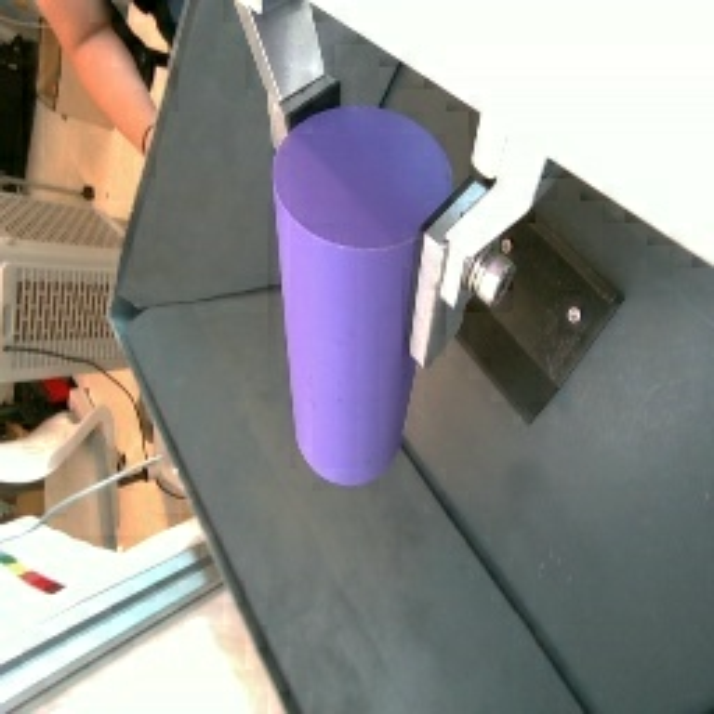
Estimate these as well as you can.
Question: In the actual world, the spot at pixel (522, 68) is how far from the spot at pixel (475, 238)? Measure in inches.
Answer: It comes to 1.4 inches.

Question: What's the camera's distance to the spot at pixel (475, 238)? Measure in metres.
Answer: Somewhere near 0.098 metres.

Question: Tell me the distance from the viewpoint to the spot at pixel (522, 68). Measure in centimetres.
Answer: About 6.4 centimetres.

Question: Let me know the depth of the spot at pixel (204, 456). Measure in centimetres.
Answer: That's 49.4 centimetres.

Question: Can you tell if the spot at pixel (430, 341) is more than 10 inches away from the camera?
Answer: no

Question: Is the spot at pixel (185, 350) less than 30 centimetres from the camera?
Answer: no

